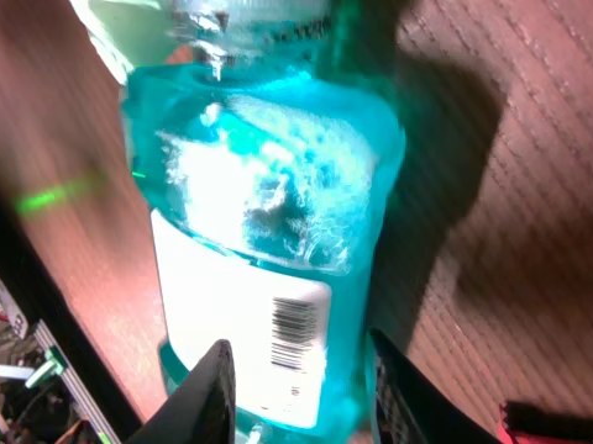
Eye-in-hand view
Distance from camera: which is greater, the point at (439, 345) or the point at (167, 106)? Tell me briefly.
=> The farther one is the point at (439, 345).
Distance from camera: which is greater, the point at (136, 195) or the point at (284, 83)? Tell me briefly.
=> The farther one is the point at (136, 195).
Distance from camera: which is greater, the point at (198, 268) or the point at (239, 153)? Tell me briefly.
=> The farther one is the point at (198, 268).
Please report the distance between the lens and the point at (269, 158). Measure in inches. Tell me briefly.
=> I'd estimate 2.9 inches.
